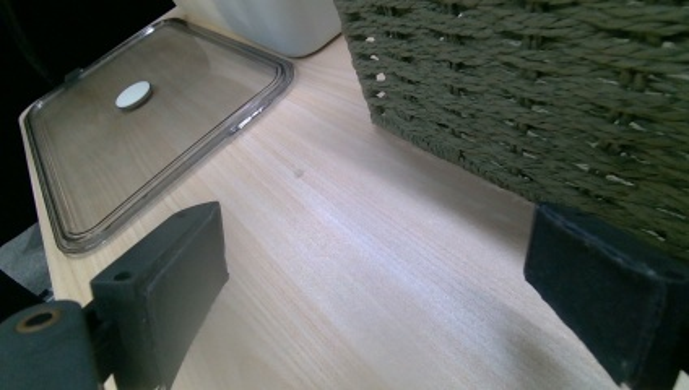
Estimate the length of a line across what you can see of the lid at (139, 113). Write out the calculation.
Actual size ≈ 20.5 cm
Edges: (43, 192), (231, 39)
Size in pixels = √((231 - 43)² + (192 - 39)²) = 242 px
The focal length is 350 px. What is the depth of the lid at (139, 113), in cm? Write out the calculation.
Distance from the camera = focal length · actual size / size in pixels = 350 · 20.5 / 242 = 29.6 cm
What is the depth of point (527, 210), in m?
0.15
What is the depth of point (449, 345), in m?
0.13
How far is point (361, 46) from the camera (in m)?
0.16
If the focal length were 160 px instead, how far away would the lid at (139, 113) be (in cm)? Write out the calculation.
Distance from the camera = focal length · actual size / size in pixels = 160 · 20.5 / 242 = 13.6 cm
